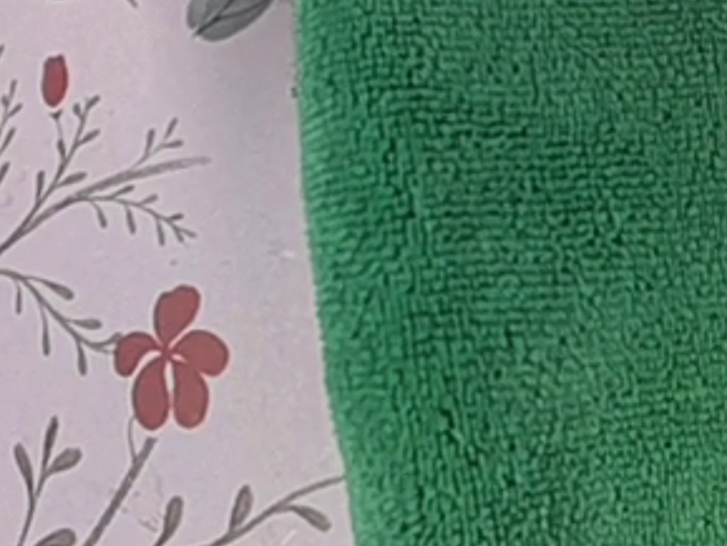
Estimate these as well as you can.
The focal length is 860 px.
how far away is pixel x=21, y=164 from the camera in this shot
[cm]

Roughly 12.8 cm.

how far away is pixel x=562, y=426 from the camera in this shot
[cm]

Roughly 8.4 cm.

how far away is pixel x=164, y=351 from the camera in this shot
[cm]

Roughly 11.6 cm.

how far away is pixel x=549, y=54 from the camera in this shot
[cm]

Roughly 8.7 cm.

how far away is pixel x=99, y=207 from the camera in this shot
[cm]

Roughly 12.2 cm.

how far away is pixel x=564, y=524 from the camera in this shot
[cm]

Roughly 8.3 cm.

